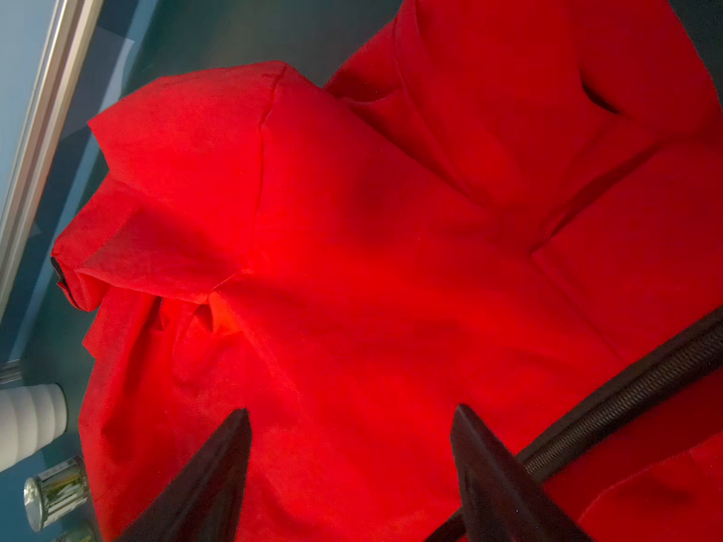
camera depth of the spot at pixel (673,371) (millimetres) = 129
the spot at pixel (590,318) depth (from camera) (millimetres) = 140
the spot at pixel (301,350) observed depth (millimetres) = 188
the spot at pixel (349,335) range from camera (millimetres) = 185
d_depth(the spot at pixel (115,82), the spot at pixel (436,283)) (millimetres) = 237
the spot at pixel (408,26) range from camera (millimetres) = 144
